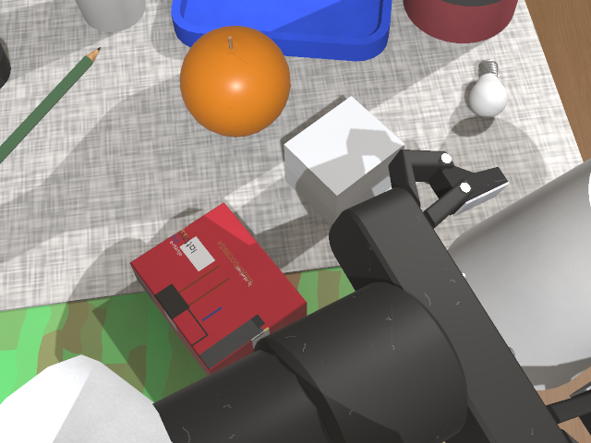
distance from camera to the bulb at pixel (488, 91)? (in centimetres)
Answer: 57.8 cm
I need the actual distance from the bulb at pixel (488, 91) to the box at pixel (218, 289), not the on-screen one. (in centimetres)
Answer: 23.5 cm
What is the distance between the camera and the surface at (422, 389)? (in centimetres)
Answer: 28.5 cm
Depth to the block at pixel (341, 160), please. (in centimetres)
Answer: 53.0 cm
